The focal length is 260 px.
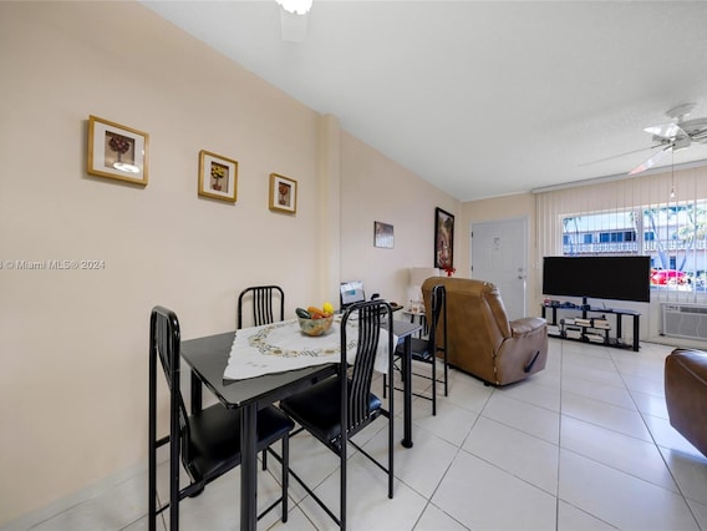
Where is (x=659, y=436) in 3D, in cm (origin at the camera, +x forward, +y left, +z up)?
(187, -209, -118)

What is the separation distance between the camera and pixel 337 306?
2569 millimetres

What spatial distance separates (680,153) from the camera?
341cm

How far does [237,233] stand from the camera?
1.86 meters

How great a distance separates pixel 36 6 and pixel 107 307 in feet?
4.64

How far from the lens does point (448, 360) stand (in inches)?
112

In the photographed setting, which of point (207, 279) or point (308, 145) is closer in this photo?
point (207, 279)

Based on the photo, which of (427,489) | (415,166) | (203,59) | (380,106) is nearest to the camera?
(427,489)

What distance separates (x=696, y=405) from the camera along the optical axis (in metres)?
1.54

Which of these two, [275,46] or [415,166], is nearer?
[275,46]

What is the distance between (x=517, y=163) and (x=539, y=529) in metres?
3.86

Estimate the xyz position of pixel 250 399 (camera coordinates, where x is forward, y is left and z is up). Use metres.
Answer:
(0.83, 0.34, -0.44)

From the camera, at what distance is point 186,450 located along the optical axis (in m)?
0.93

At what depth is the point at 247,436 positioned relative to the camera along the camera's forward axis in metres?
0.86

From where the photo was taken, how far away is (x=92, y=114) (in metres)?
1.27

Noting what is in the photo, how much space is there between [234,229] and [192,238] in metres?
0.30

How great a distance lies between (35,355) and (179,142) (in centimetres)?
130

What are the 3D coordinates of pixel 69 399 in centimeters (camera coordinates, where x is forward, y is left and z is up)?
(120, 138, -65)

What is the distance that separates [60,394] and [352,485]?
152 centimetres

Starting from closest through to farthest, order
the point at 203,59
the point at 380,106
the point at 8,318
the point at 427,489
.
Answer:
1. the point at 8,318
2. the point at 427,489
3. the point at 203,59
4. the point at 380,106

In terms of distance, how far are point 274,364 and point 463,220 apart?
543 centimetres

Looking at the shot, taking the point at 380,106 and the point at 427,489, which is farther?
the point at 380,106

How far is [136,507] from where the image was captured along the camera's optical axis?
124 centimetres
